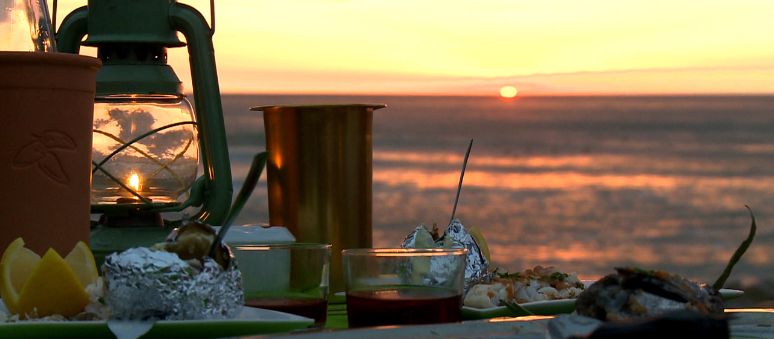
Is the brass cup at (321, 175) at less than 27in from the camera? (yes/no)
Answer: No
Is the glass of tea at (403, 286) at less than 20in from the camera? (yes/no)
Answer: No
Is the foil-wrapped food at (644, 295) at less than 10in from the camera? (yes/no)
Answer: No
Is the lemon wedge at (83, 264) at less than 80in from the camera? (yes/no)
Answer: Yes
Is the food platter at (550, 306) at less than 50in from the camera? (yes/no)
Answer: Yes
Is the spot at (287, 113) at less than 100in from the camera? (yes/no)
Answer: Yes
